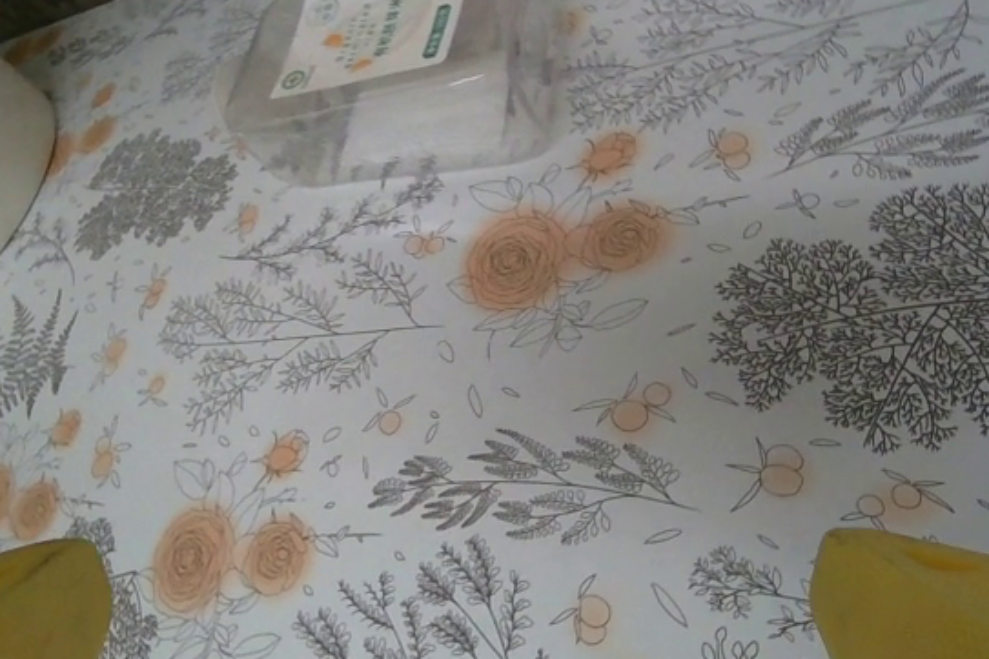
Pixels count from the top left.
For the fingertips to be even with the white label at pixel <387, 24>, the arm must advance 24.4 cm.
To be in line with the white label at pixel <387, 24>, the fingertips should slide 2.6 cm left.
